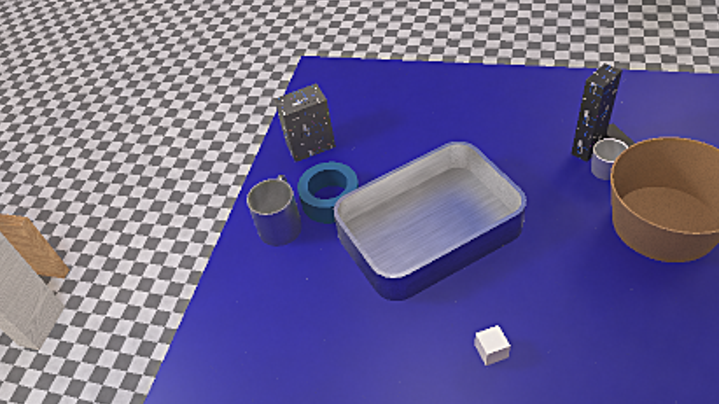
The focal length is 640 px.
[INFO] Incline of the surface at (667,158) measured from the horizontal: 79 degrees
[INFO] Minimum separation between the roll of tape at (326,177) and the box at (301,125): 0.074 m
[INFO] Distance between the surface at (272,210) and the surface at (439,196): 0.319 m
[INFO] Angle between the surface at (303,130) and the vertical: 0 degrees
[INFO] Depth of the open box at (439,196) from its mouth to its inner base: 0.063 m
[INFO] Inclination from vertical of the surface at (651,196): 89 degrees
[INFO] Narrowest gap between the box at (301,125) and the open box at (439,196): 0.184 m
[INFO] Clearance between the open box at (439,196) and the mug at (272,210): 0.072 m
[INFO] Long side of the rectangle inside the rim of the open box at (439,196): 0.280 m
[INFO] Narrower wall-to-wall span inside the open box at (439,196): 0.191 m
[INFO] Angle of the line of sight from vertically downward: 41 degrees
